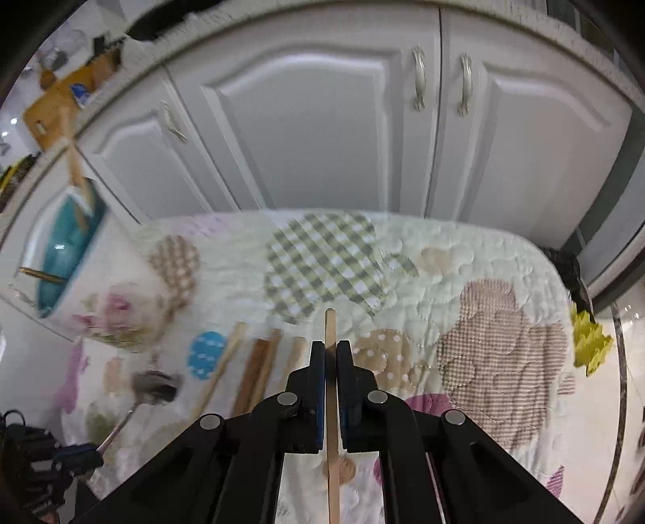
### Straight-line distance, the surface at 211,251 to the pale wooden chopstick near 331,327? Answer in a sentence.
Measured point to point, the surface at 211,251 and the pale wooden chopstick near 331,327 are 17.3 centimetres apart.

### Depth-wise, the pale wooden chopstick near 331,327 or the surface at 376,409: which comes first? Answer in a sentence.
Of the pale wooden chopstick near 331,327 and the surface at 376,409, nearest the camera position is the surface at 376,409.

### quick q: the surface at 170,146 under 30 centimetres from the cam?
no

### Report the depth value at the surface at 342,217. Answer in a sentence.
Seen from the camera, the surface at 342,217 lies at a depth of 22.7 centimetres.

